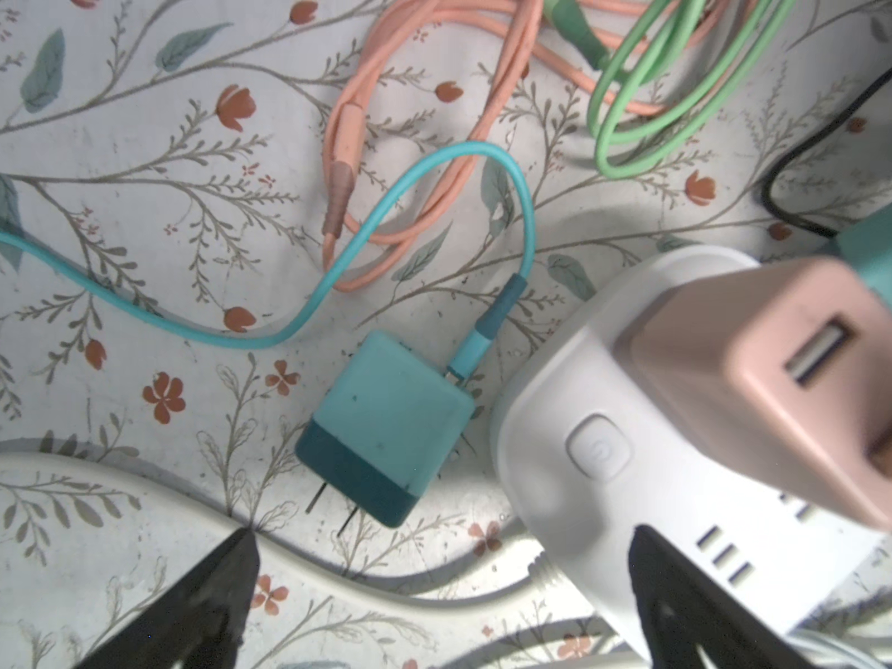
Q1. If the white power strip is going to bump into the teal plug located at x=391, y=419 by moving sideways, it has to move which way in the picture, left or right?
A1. Left.

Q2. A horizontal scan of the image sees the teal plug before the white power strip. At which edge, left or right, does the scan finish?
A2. Right.

